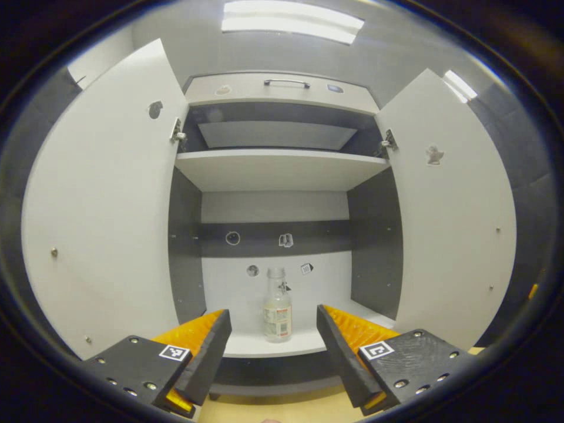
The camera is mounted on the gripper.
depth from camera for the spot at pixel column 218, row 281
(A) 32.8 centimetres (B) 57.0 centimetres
B
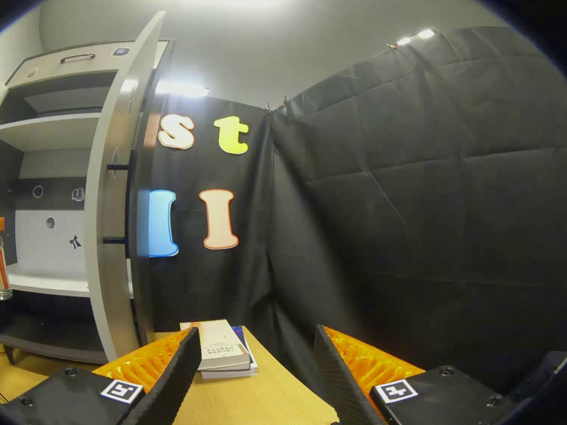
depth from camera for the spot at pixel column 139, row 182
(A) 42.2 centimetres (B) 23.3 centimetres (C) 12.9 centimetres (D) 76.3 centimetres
A
